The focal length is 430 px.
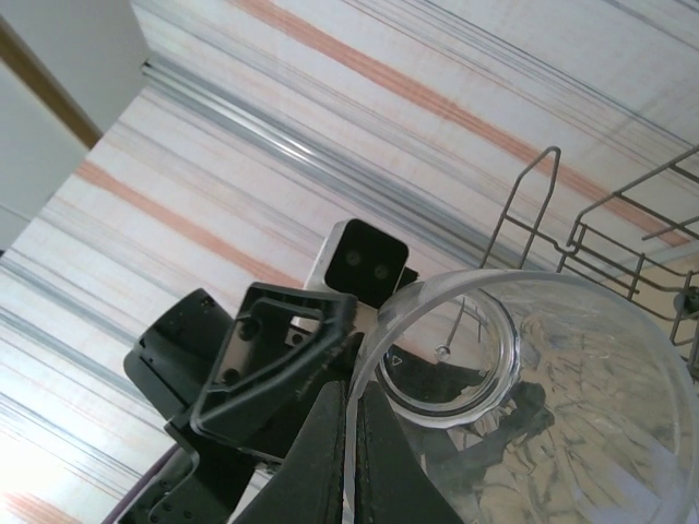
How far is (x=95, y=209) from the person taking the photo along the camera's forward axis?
0.843 m

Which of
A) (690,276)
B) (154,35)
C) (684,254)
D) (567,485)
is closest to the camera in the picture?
(567,485)

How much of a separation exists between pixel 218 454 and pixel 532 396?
0.234 m

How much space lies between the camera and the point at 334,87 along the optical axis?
688mm

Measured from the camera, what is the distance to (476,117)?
58.3 centimetres

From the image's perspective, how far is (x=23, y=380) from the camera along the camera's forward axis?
2.458 ft

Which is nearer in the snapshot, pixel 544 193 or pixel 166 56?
pixel 544 193

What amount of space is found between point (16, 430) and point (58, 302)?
0.730 feet

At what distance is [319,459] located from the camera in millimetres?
64

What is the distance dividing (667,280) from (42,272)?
39.93 inches

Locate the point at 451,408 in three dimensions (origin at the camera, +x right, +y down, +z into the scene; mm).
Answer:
(38, 54, 156)

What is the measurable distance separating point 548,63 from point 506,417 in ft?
1.436

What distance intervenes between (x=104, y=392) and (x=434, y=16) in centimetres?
78.8

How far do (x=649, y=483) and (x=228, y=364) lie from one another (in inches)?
5.94

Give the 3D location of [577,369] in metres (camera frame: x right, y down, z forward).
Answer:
(0.077, 0.037, 0.142)

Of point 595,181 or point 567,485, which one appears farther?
point 595,181

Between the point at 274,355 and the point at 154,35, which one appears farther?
the point at 154,35

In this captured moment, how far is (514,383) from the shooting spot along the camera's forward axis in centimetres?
15.4

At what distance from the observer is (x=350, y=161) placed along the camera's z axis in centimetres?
86.4

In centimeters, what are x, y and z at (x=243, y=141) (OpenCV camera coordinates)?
(-22.2, -25.2, 91.7)

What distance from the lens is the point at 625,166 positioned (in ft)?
1.717

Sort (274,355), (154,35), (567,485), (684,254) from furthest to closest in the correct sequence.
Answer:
(154,35) > (684,254) > (274,355) > (567,485)

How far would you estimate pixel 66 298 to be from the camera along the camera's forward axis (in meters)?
0.793
